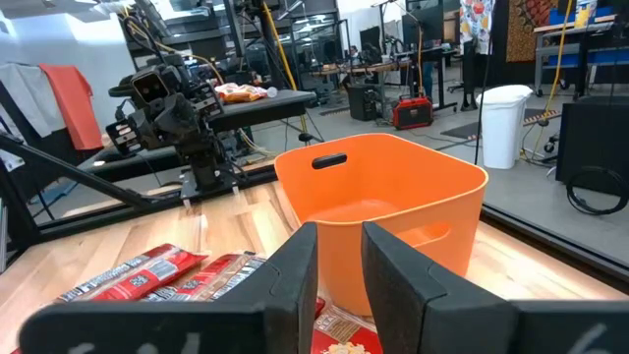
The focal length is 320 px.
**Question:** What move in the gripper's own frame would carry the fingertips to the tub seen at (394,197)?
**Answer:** Right 0.118 m; down 0.147 m; forward 0.360 m.

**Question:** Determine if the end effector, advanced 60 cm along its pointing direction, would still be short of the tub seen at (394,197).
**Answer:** No.

